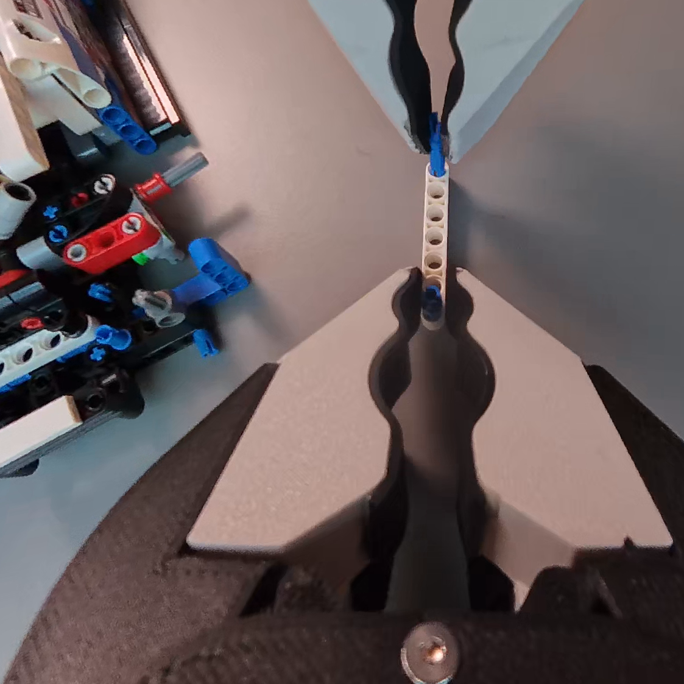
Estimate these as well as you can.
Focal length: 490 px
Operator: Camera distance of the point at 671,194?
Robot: Close to 14.1 cm.
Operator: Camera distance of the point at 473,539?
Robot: Close to 7.5 cm.
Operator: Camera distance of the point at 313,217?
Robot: Close to 16.8 cm.
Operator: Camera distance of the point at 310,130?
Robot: Close to 17.6 cm.
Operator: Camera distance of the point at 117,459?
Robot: Close to 16.4 cm.
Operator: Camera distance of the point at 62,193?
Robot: Close to 15.6 cm.
